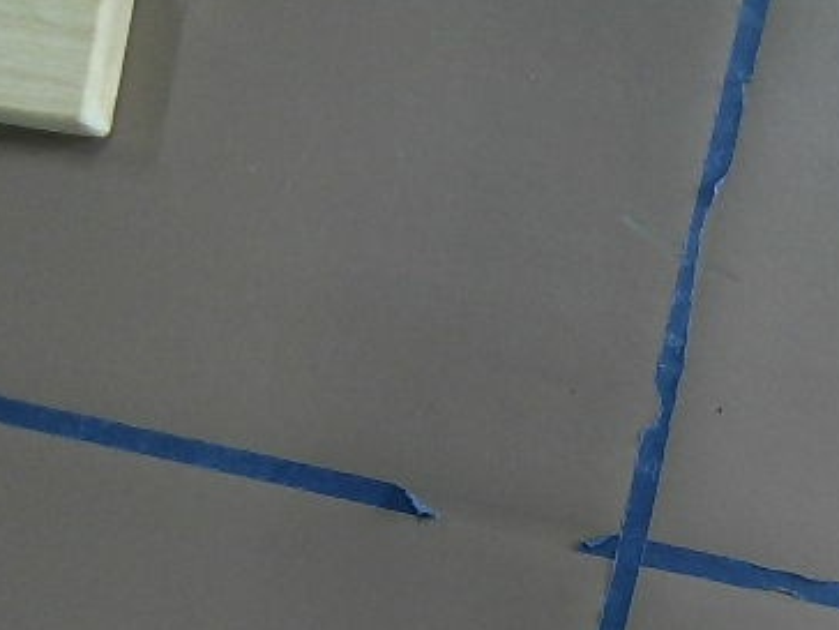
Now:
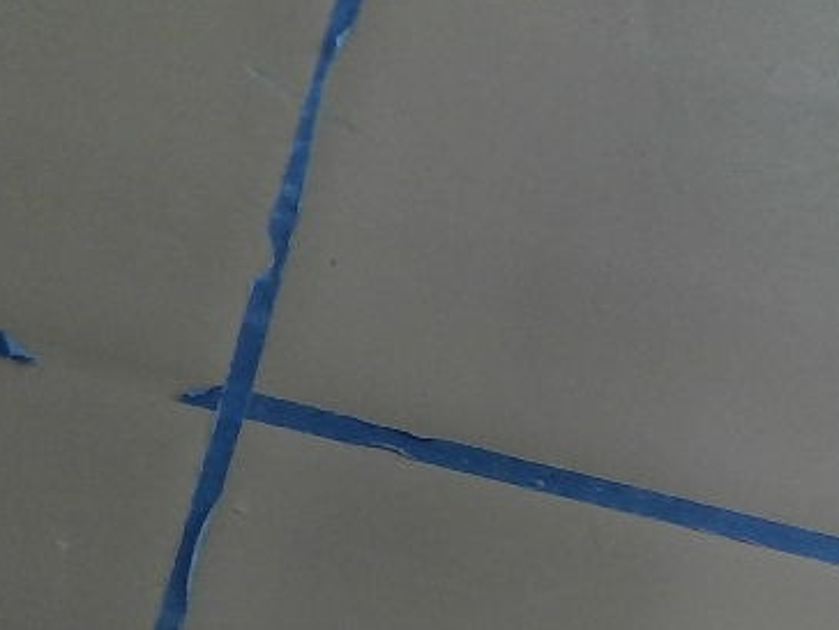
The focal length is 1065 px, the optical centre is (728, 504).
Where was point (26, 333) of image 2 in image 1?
[430, 491]
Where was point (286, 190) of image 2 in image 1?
[671, 340]
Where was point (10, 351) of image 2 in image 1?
[416, 509]
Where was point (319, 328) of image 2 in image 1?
[709, 476]
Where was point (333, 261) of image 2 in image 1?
[720, 410]
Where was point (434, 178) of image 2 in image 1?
[815, 323]
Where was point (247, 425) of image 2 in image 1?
[644, 572]
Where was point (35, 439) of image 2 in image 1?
[441, 592]
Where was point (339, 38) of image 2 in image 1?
[716, 186]
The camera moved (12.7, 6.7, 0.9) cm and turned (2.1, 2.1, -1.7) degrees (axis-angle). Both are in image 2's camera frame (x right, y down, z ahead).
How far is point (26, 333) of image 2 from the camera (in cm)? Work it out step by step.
In image 1: (430, 491)
Lens distortion: small
Without the rotation = (430, 491) rotated by (-2.1, -2.1, 1.7) degrees = (387, 521)
Disparity in x = 387 - 26 = 361 px
Pixels from centre = 387 - 728 = -341 px
Depth = (focal length * move right - pixels from centre * move ahead) / disparity = (1065 * 12.7 - (-341) * 0.9) / 361 = (13525.5 - (-306.9)) / 361 = 13832.4 / 361 = 38.3 cm
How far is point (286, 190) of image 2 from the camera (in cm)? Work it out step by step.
In image 1: (671, 340)
Lens distortion: small
Without the rotation = (671, 340) rotated by (-2.1, -2.1, 1.7) degrees = (636, 377)
Disparity in x = 636 - 286 = 350 px
Pixels from centre = 636 - 728 = -92 px
Depth = (focal length * move right - pixels from centre * move ahead) / disparity = (1065 * 12.7 - (-92) * 0.9) / 350 = (13525.5 - (-82.8)) / 350 = 13608.3 / 350 = 38.9 cm
